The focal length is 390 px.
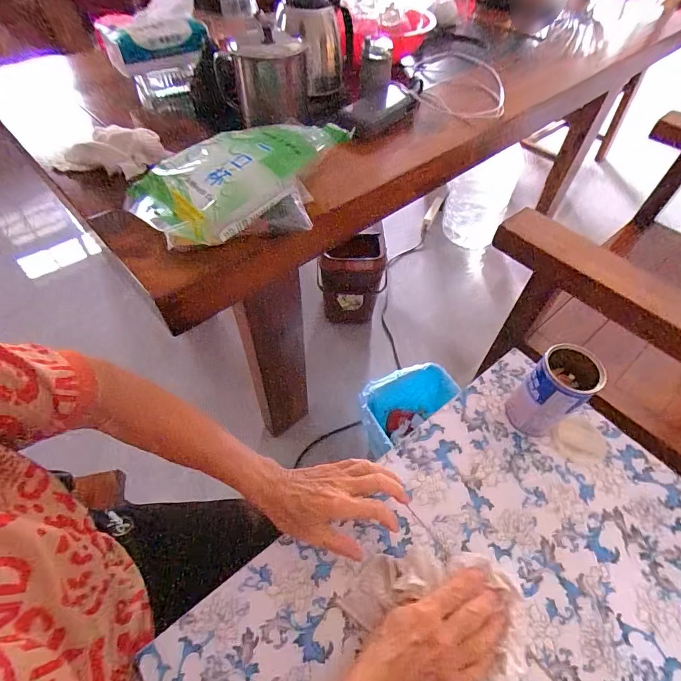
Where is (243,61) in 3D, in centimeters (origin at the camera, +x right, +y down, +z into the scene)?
(-14.2, -40.8, 57.3)

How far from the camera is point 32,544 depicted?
25.8 cm

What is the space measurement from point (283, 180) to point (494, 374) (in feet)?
1.298

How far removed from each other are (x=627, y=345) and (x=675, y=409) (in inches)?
5.45

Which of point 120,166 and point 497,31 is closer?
point 120,166

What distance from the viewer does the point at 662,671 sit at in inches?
14.83

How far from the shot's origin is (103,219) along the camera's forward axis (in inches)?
19.82

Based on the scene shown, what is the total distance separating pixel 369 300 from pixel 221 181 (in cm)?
81.6

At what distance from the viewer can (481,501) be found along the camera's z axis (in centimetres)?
46.6

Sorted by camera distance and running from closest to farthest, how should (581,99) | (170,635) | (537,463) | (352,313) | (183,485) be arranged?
1. (170,635)
2. (537,463)
3. (183,485)
4. (581,99)
5. (352,313)

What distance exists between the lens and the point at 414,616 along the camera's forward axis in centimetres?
35.5

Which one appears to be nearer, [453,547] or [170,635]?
[170,635]

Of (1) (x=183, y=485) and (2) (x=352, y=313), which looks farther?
(2) (x=352, y=313)

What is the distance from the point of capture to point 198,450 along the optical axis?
377mm

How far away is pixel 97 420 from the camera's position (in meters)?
0.338

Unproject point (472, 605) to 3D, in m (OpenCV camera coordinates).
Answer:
(0.128, 0.257, 0.380)

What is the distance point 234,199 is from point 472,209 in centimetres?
136.9

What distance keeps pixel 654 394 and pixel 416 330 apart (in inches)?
28.14

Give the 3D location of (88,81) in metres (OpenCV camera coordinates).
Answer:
(-0.616, -0.634, 0.959)

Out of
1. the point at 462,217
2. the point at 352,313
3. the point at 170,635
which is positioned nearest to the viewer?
the point at 170,635

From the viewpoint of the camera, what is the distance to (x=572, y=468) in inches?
19.54

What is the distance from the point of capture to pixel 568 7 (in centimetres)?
125.3

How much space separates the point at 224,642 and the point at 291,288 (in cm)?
44.3
